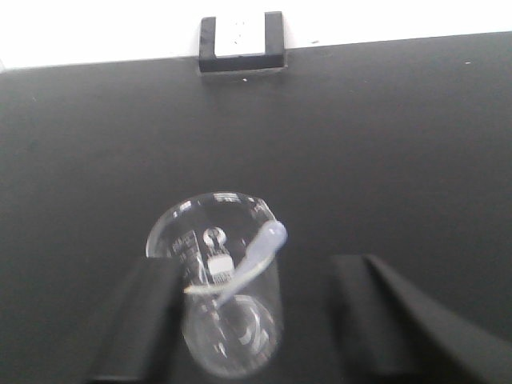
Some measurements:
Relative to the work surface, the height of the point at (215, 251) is 2 inches.
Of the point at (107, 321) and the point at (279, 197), the point at (107, 321) is higher.
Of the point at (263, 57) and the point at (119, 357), the point at (119, 357) is higher.
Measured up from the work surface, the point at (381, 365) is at 7 inches.
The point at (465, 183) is 0 inches above the work surface.
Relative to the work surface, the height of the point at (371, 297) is 6 inches.
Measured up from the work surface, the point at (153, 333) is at 7 inches.
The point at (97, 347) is 7 inches above the work surface.
